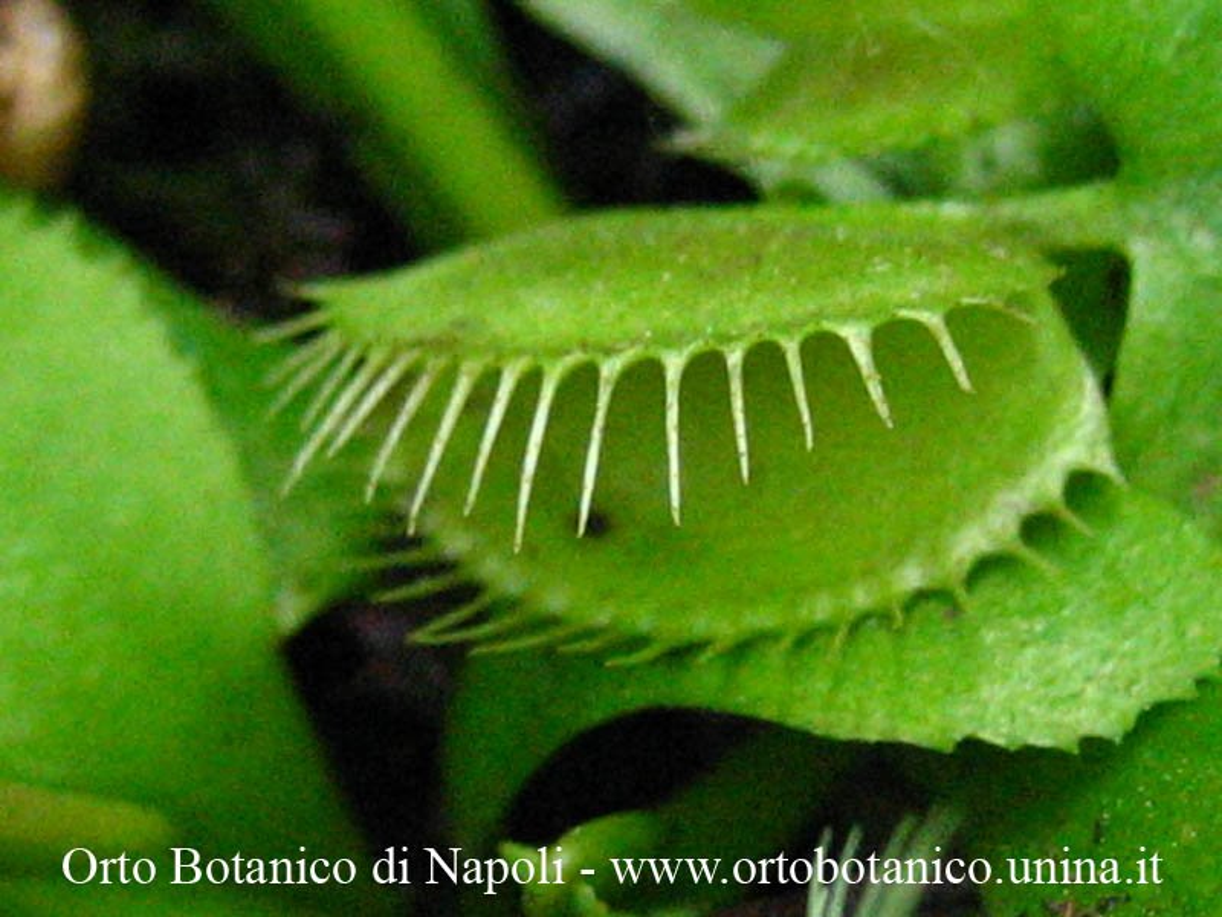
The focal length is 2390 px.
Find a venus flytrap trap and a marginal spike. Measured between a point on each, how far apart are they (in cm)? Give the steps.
Venus flytrap trap: pixel (712, 410), depth ≈ 6.7 cm
Marginal spike: pixel (536, 445), depth ≈ 6.1 cm
Difference in the image plane ≈ 0.5 cm
Depth difference = 6.7 - 6.1 = 0.6 cm
Distance = √(difference in the image plane² + depth difference²) = √(0.5² + 0.6²) = 0.8 cm
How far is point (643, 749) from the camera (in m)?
0.076
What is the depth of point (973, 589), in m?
0.065
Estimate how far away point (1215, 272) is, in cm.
6.7
